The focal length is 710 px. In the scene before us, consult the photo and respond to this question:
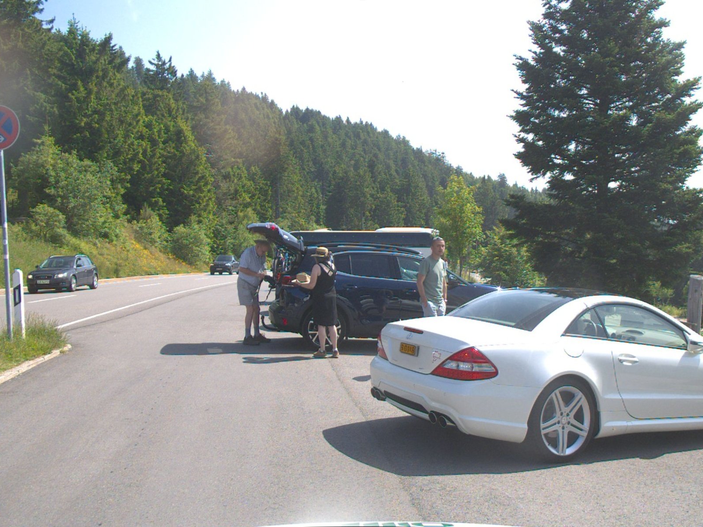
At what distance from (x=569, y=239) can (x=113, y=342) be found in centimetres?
1485

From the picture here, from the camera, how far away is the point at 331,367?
9.67 metres

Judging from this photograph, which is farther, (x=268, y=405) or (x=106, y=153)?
(x=106, y=153)

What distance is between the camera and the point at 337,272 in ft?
34.7

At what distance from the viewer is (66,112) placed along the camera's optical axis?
58.8m

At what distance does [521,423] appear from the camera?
5.33 m

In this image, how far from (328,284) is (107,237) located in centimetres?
4910

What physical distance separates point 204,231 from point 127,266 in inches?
853

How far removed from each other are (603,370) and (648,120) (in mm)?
15666

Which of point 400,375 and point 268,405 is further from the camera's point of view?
point 268,405

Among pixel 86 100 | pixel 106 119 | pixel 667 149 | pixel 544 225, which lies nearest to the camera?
pixel 667 149

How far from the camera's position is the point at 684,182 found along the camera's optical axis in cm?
1937

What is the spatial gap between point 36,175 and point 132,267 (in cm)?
926

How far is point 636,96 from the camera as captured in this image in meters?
20.2

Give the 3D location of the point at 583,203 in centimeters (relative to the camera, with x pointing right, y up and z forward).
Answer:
(630, 157, 1920)

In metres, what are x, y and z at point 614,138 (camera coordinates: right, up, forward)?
(6.91, 3.12, 18.51)

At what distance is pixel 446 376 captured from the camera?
215 inches

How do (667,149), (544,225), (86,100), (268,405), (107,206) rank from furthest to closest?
(86,100) → (107,206) → (544,225) → (667,149) → (268,405)

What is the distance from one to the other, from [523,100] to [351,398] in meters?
15.2

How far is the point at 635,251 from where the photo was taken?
18263 mm

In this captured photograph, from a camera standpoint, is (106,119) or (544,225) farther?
(106,119)

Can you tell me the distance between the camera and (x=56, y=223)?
44.5 metres

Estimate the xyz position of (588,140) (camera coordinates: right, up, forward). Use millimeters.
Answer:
(6720, 3312, 19987)
